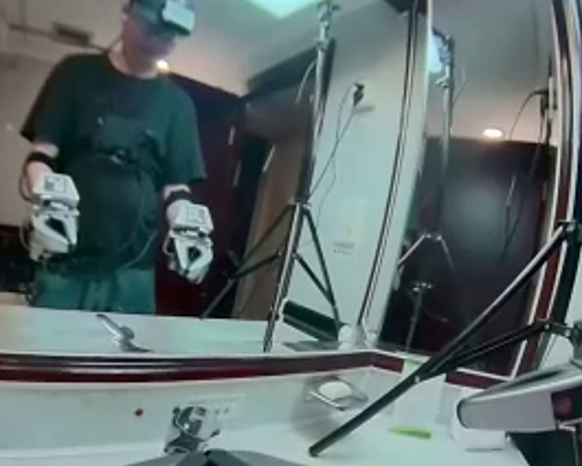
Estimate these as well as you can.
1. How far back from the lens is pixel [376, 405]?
Roughly 44.5 cm.
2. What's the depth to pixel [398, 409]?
Somewhere near 60.3 cm.
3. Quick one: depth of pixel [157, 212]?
Roughly 89.9 cm.
